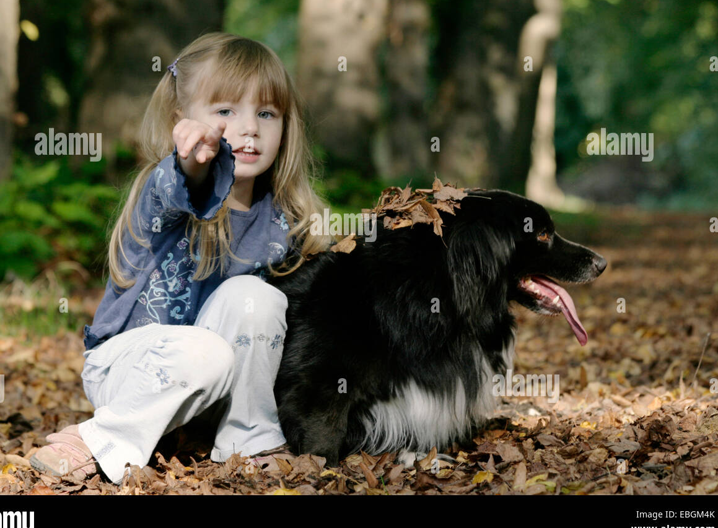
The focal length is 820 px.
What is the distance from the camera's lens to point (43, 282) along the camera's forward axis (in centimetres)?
647

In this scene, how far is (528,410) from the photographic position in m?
3.92

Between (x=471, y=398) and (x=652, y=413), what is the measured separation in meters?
0.95

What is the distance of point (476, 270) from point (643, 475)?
36.0 inches

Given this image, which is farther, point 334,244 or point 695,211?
point 695,211

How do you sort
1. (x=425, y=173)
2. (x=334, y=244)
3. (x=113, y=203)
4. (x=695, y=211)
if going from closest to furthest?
(x=334, y=244)
(x=113, y=203)
(x=425, y=173)
(x=695, y=211)

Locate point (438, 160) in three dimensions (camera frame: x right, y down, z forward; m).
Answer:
(1.42, -1.84, 14.54)

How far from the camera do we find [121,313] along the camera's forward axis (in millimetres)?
3134

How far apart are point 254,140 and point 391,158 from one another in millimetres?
13000

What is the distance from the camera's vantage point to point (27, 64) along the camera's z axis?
12.1 meters

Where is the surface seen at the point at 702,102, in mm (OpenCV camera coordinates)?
(10939, -5157, 26283)

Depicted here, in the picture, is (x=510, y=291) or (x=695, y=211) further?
(x=695, y=211)

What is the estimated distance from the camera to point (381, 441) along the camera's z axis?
10.4ft

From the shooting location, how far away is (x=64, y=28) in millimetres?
15405

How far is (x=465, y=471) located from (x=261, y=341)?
0.90 m

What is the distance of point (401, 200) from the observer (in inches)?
128

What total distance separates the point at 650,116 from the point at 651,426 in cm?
3071

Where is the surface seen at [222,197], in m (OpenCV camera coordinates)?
(-0.45, -0.22, 2.68)

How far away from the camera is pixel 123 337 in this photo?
10.1 feet

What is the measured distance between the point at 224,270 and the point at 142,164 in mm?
1023

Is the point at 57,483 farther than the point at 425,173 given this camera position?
No

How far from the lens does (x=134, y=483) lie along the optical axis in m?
2.85
